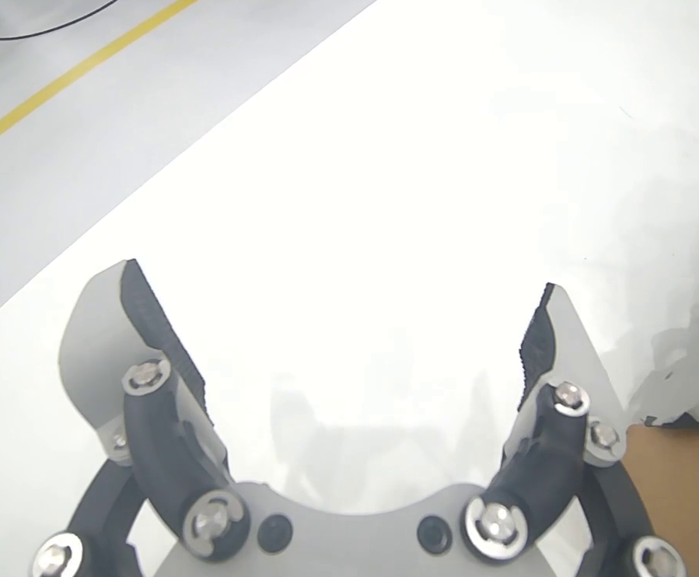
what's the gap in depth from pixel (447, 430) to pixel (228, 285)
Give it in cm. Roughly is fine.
Pixel (228, 285) sits 4 centimetres further back.
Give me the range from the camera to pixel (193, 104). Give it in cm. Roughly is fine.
Somewhere near 132 centimetres.
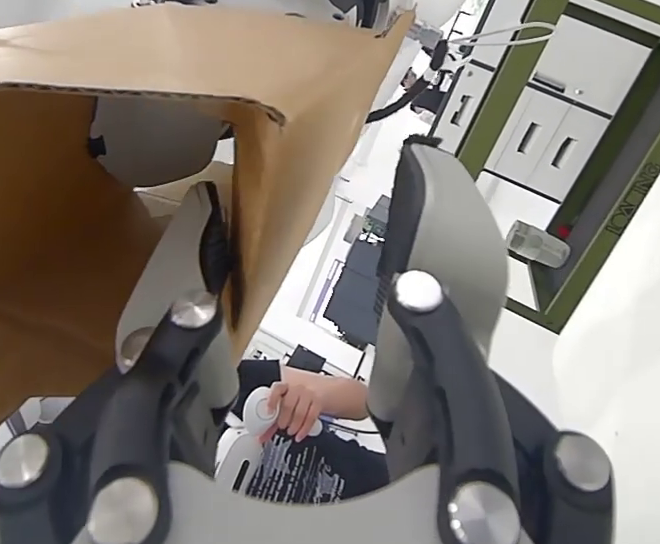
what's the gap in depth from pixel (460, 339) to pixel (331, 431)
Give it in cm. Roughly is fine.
Pixel (331, 431) sits 90 centimetres further back.
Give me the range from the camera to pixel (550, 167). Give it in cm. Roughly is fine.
Somewhere near 176 centimetres.
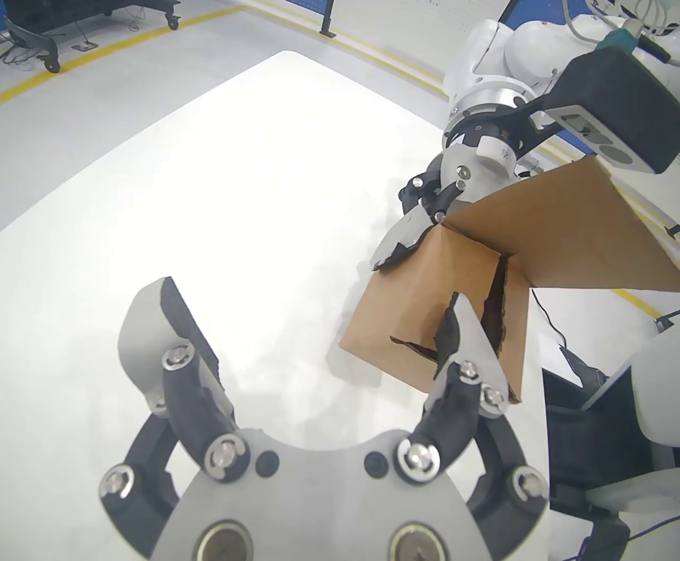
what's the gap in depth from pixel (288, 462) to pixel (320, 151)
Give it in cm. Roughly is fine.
Pixel (320, 151) sits 34 centimetres further back.
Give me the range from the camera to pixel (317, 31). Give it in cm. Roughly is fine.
Somewhere near 241 centimetres.
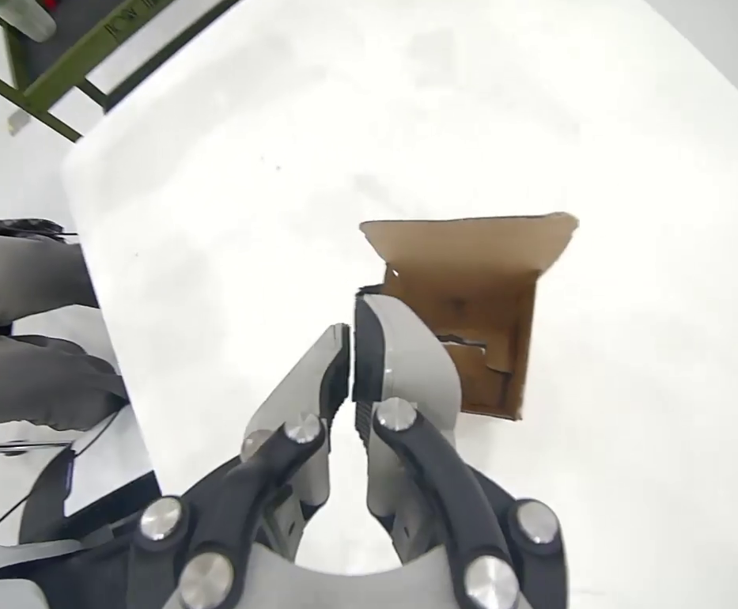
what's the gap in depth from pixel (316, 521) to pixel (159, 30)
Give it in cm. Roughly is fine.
Pixel (159, 30) sits 112 centimetres further back.
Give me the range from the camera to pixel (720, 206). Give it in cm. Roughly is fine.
Somewhere near 27 centimetres.
